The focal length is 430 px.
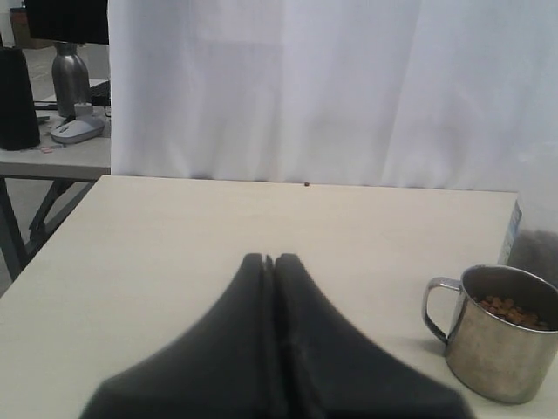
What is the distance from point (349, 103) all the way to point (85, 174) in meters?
0.457

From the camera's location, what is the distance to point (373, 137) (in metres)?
0.661

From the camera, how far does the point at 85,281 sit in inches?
17.55

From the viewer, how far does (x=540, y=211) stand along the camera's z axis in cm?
38.0

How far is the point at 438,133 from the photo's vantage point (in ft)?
2.169

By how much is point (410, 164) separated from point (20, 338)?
557 millimetres

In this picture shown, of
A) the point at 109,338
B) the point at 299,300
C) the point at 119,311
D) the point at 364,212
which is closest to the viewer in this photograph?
the point at 299,300

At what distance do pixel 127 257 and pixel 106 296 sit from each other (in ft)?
0.220

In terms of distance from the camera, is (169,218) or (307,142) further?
(307,142)

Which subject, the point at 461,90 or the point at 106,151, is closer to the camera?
the point at 461,90

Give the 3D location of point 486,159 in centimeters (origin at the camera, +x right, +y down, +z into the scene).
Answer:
(32.9, -4.9, 68.2)

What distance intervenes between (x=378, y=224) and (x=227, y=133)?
0.262 meters

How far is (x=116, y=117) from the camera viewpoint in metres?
0.638

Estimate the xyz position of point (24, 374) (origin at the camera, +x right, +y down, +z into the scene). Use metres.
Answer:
(-0.198, 0.145, 0.340)

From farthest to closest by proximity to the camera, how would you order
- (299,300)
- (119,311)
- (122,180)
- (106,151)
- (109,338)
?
1. (106,151)
2. (122,180)
3. (119,311)
4. (109,338)
5. (299,300)

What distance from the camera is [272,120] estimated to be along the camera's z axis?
645 mm

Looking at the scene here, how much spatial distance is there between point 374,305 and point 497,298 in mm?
112

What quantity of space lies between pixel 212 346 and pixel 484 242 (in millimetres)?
566

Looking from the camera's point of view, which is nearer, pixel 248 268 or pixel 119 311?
pixel 248 268

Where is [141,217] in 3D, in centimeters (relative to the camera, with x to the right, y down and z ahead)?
(-17.9, 3.7, 56.9)

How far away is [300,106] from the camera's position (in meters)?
0.637

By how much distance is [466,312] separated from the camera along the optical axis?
13.51 inches

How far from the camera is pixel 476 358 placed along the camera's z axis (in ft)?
1.115
